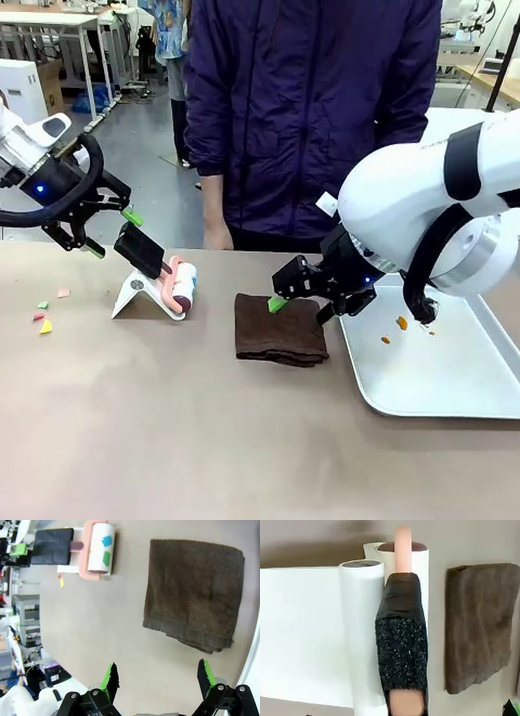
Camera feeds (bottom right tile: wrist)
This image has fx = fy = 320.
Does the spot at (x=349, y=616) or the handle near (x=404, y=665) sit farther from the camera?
The spot at (x=349, y=616)
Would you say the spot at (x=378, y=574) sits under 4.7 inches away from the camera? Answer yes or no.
No
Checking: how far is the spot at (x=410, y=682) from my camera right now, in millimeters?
Approximately 132 millimeters
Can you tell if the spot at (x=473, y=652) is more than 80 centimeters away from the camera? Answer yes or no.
No
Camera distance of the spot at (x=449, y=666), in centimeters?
Approximately 39.8 centimeters
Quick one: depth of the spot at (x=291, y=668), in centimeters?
Approximately 22.4 centimeters
